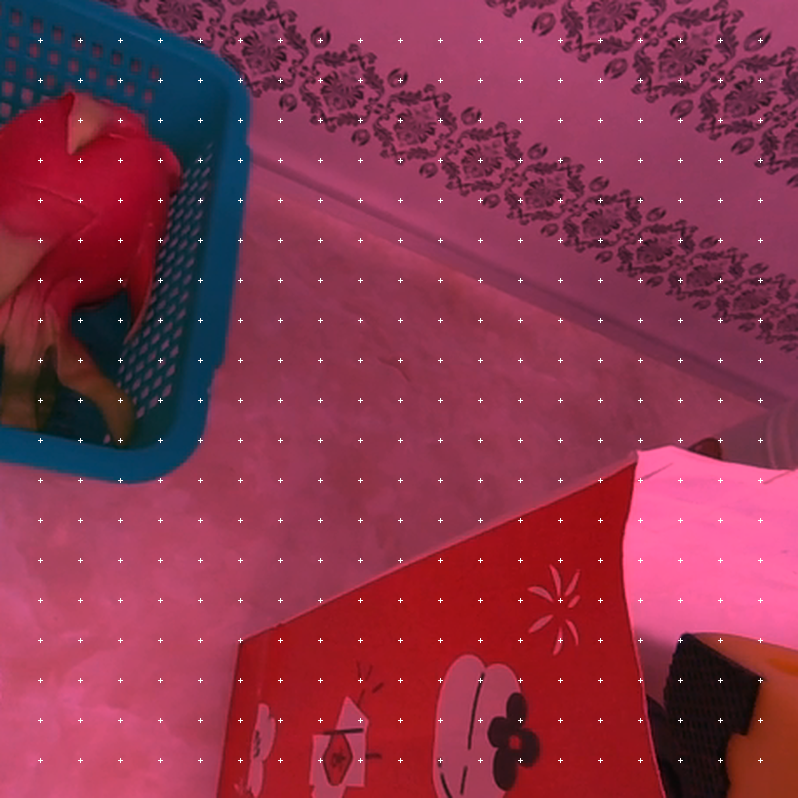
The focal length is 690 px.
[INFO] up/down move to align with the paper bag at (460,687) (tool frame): Down: 8.2 cm
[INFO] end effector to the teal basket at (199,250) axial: 26.7 cm
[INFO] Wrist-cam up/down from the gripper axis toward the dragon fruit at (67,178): Up
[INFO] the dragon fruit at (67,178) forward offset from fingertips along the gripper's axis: 26.3 cm
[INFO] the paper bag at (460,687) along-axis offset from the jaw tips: 7.0 cm
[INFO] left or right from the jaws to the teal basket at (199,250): Left
